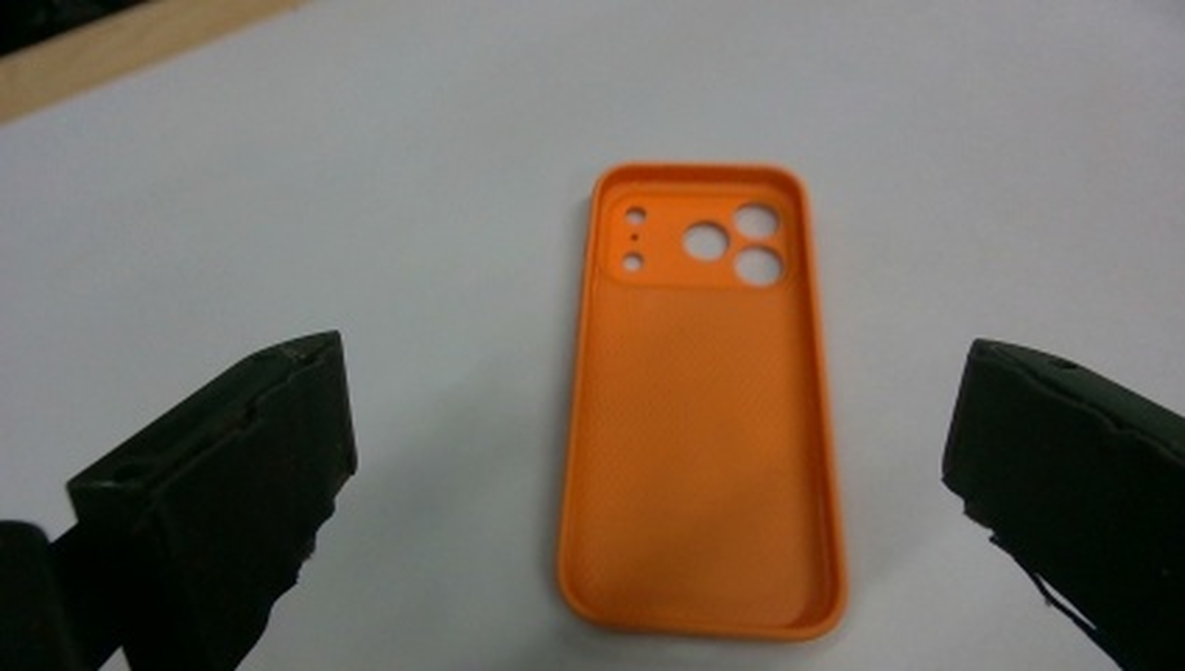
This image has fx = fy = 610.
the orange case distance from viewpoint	169 millimeters
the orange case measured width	76 millimeters
